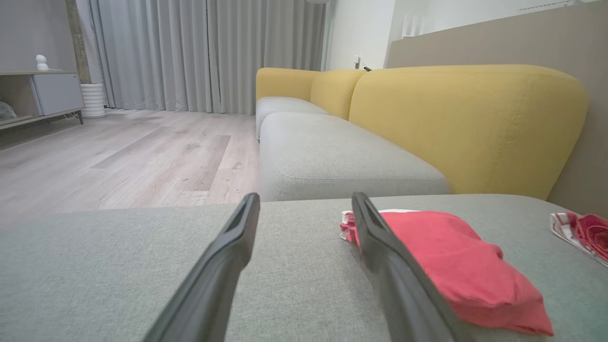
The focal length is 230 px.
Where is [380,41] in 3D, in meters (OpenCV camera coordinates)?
(0.592, -1.090, 1.784)

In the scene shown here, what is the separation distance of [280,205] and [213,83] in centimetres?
340.4

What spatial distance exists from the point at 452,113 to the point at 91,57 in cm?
385.8

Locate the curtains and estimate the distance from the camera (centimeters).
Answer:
[190,52], 302.8 centimeters

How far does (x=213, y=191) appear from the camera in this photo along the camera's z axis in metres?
1.186

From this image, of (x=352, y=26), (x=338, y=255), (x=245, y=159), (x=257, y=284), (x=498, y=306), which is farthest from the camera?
(x=352, y=26)

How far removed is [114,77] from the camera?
9.654 ft

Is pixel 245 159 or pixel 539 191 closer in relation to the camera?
pixel 539 191

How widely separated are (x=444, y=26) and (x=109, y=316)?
6.705 feet

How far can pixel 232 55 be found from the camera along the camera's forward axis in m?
3.150

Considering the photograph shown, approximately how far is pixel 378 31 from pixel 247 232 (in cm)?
218.2

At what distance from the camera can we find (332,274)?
242 mm

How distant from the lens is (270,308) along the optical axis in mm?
202

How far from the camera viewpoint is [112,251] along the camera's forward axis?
25.7 centimetres

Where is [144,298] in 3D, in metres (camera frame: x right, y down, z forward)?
(-0.144, 0.105, 0.203)

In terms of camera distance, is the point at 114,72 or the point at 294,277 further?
the point at 114,72

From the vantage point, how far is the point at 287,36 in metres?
3.201

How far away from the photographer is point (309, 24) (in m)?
3.200
